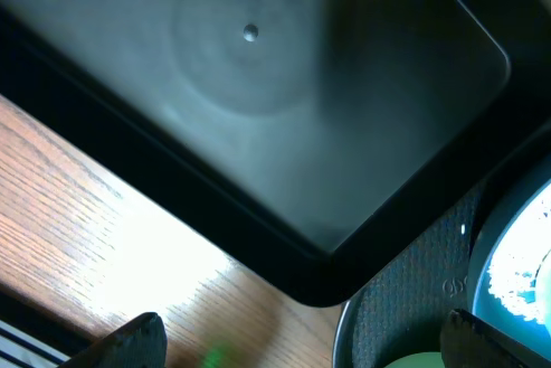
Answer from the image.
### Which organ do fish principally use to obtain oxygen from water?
Fish principally use their gills to obtain oxygen from water.

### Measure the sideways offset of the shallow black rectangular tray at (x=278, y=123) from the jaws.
Close to 1.5 cm to the left.

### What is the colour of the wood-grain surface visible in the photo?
Light brown

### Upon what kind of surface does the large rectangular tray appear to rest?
A wood-grain surface

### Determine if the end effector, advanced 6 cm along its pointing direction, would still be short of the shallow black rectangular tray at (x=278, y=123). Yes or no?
yes

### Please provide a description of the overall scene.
A large, dark rectangular tray occupies the upper part of the view, above a wood-grain surface that reflects a bright patch of light. To the right are a dark textured item, a blue rounded object with a white area inside it, and part of a green object at the lower edge. Dark gripper tips are visible near the bottom corners.

